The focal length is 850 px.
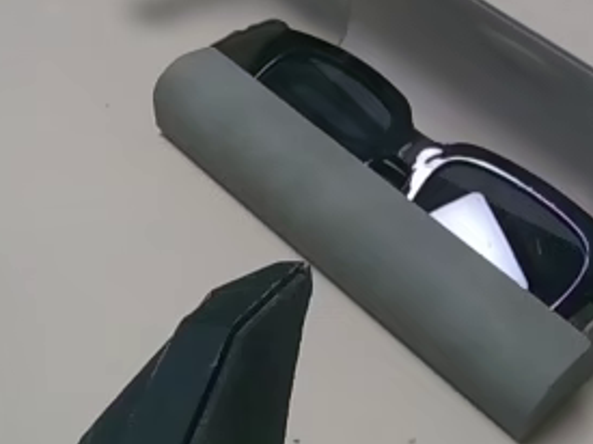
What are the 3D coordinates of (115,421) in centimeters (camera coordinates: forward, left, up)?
(9.0, 1.8, -2.0)

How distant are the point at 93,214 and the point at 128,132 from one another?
3.7 cm

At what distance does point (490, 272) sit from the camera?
8.24 inches

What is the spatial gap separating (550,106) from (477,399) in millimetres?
102

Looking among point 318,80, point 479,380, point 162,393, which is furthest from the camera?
point 318,80

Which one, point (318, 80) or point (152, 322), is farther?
point (318, 80)

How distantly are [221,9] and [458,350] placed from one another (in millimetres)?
180

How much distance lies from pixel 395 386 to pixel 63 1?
19.7 cm

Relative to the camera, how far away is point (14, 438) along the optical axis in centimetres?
20.0

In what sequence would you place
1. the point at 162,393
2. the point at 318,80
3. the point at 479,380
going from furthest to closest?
the point at 318,80
the point at 479,380
the point at 162,393

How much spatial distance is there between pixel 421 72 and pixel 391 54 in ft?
0.046

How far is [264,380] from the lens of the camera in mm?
107

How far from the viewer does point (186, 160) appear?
10.63 inches

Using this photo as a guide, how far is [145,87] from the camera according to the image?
29.3 centimetres

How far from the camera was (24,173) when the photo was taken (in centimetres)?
26.0

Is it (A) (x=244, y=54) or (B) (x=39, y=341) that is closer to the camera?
(B) (x=39, y=341)

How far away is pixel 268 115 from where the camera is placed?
250 millimetres

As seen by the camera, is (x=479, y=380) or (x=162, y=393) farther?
(x=479, y=380)

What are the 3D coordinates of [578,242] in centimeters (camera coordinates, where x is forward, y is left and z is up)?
(22.4, -7.7, -0.6)

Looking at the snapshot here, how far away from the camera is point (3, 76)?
29.1 centimetres

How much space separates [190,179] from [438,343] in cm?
9.4

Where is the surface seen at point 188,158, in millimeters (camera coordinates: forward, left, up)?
(271, 32, 20)

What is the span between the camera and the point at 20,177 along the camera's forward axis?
25.8cm
